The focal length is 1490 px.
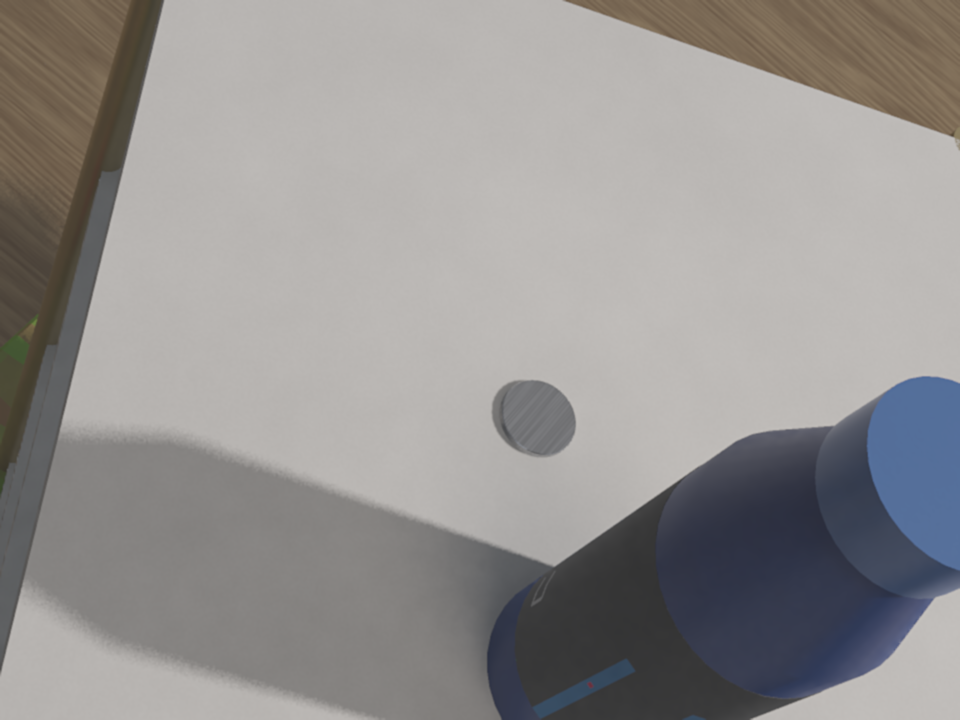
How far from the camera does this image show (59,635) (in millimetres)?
280

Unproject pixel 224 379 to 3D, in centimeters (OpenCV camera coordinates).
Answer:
(-5.4, 0.4, 31.5)

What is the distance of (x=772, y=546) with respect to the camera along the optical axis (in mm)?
226

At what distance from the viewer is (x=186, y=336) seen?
1.035 feet

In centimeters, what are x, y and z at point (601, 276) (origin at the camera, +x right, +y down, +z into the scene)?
(3.0, -2.0, 36.4)

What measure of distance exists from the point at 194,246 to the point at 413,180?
0.058 m

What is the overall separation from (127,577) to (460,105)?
14.6 centimetres

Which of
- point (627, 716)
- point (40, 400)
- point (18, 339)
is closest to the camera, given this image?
point (627, 716)

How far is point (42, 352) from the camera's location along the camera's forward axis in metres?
0.596

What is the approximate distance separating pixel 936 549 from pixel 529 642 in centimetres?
10.5

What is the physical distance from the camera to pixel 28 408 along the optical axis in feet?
2.118

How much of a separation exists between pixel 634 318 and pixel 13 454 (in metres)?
0.421

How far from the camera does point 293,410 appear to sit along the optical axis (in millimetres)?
318

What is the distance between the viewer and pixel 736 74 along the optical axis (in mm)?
410

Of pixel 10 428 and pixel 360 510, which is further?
pixel 10 428

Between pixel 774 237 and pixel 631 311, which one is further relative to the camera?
pixel 774 237

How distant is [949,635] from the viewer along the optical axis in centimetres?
35.9
